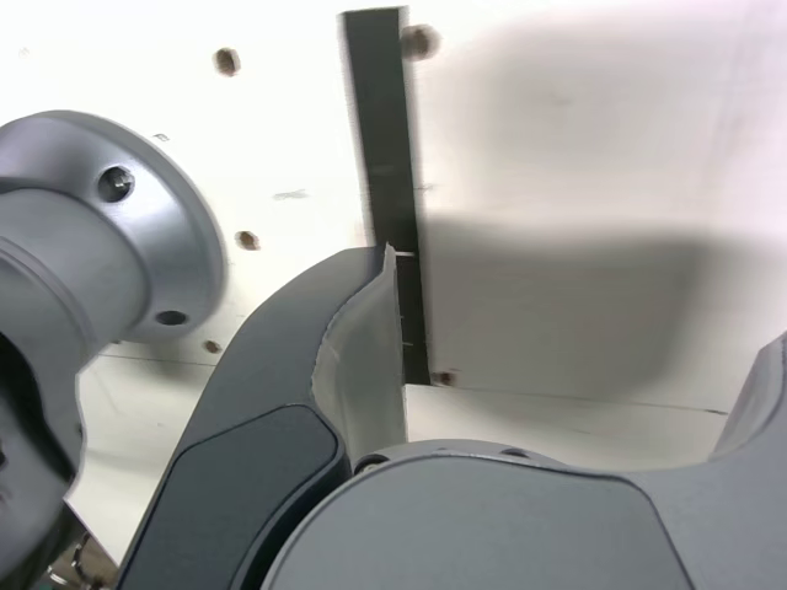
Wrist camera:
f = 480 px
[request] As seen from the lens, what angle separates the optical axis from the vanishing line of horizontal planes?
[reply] 53 deg
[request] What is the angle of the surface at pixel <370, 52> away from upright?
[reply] 89 deg
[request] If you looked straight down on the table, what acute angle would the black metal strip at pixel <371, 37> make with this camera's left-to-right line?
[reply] 84 deg
